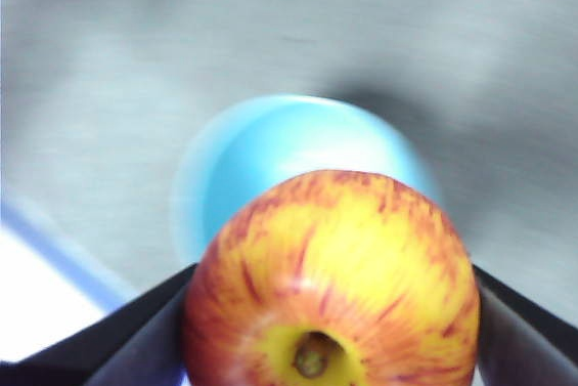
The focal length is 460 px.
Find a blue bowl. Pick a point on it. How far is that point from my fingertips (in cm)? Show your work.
Where the fingertips would meet: at (335, 274), depth ≈ 13.4 cm
Blue bowl: at (297, 162), depth ≈ 26.8 cm
Ahead = object depth - fingertip depth = 26.8 - 13.4 = 13.4 cm
Right of the fingertips ≈ -2.2 cm
Down from the fingertips ≈ -4.0 cm
Distance = √(ahead² + right² + down²) = √(13.4² + (-2.2)² + (-4.0)²) = 14.2 cm
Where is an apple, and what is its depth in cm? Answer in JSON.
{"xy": [334, 300], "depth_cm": 8.9}
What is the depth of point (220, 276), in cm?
9.6
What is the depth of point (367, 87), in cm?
26.1
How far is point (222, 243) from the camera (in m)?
0.102
